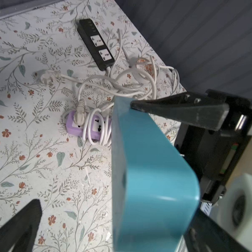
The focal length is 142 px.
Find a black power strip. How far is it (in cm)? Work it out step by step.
Position in the image: (99, 47)
Opposite edges: (80, 19), (108, 66)
Apparent size = sqrt((108 - 80)**2 + (66 - 19)**2) = 55 px
Real size ~ 16.5 cm
Distance = focal length * real size / apparent size = 142 * 16.5 / 55 = 42.6 cm
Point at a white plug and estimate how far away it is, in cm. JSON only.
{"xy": [47, 77], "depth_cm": 35.2}
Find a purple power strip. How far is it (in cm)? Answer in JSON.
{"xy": [76, 128], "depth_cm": 33.7}
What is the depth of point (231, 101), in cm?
12.2
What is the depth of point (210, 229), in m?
0.065
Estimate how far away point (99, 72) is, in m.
0.457
